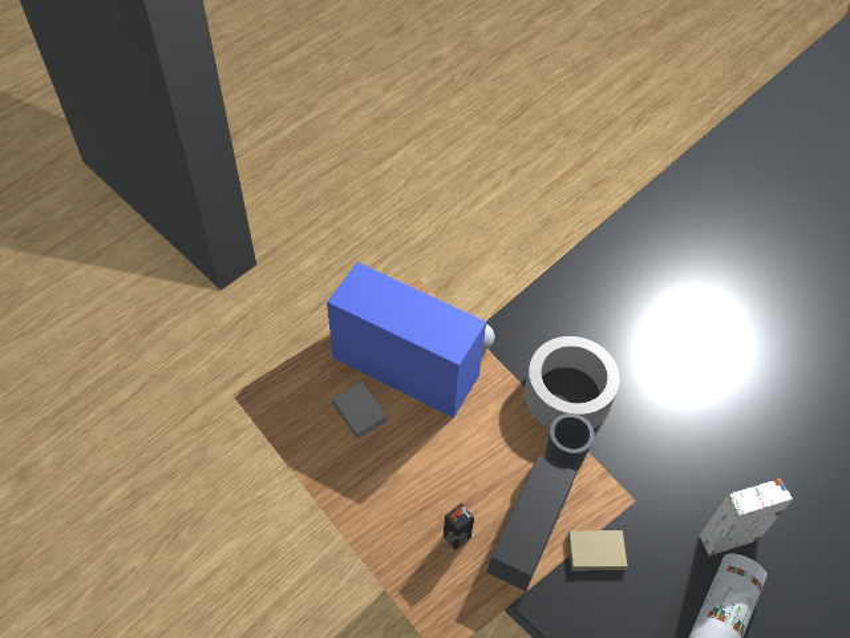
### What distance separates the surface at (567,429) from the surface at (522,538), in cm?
14.7 centimeters

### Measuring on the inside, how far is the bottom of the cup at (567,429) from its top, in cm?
5.7 centimeters

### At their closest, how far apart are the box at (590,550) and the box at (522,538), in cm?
1.6 centimeters

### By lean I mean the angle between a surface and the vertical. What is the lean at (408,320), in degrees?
90 deg

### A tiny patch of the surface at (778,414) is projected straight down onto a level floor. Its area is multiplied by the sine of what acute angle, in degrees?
90 deg

